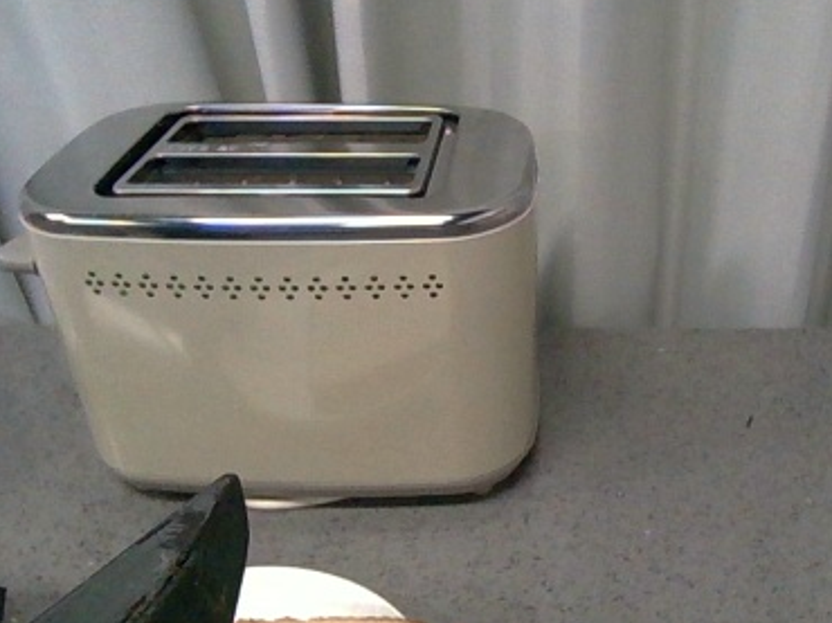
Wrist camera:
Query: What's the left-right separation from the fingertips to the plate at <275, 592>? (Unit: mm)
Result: Probably 125 mm to the left.
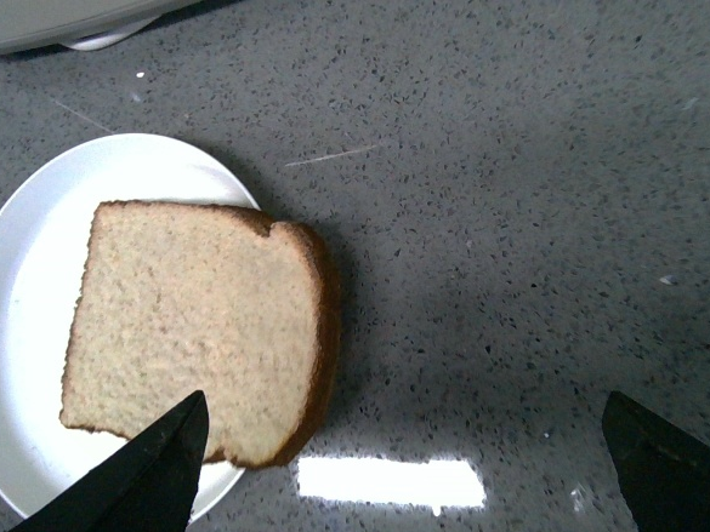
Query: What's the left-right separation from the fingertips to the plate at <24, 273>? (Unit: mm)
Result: Probably 179 mm to the left.
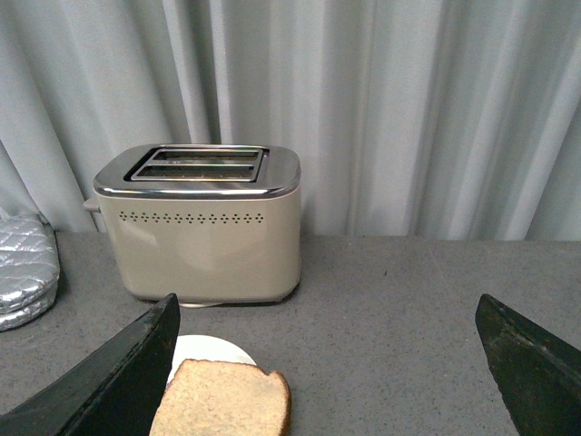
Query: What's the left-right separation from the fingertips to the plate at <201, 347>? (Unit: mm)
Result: Probably 114 mm to the left.
